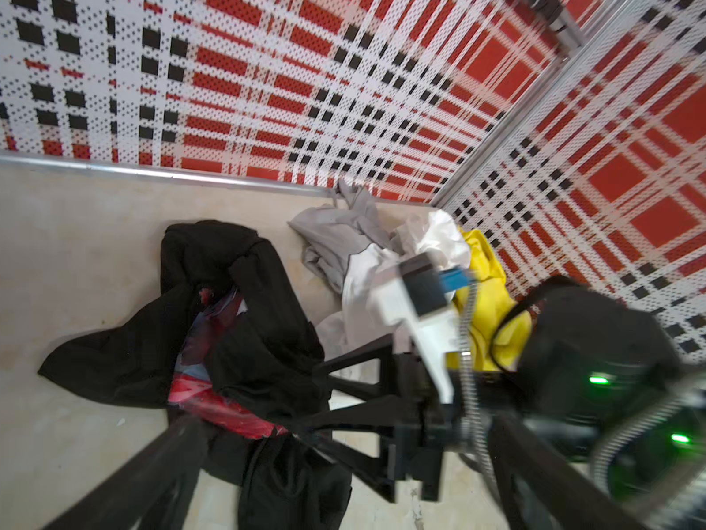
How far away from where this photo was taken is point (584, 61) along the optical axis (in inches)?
25.76

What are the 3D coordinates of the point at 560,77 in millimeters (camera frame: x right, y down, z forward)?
(470, -398, 683)

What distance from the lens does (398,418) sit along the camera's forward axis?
18.6 cm

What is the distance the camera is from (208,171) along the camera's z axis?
550 mm

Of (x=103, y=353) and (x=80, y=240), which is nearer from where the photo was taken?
(x=103, y=353)

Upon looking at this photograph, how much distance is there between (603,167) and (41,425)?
0.96 meters

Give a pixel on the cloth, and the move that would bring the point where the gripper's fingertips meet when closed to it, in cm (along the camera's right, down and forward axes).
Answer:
(131,353), offset (-22.7, 3.6, 20.8)

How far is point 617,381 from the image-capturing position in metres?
0.16

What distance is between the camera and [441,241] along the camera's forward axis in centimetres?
53.2

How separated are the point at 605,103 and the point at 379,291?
0.76 meters

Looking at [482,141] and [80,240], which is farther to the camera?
[482,141]

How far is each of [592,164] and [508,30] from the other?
1.074 ft

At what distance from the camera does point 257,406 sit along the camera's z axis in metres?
0.28

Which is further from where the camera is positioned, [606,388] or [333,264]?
[333,264]

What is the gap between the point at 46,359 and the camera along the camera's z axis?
0.27 metres

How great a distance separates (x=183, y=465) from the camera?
0.290 feet

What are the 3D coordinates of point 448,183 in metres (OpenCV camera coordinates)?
(0.285, -0.227, 0.897)

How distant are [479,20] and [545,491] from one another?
0.66 meters
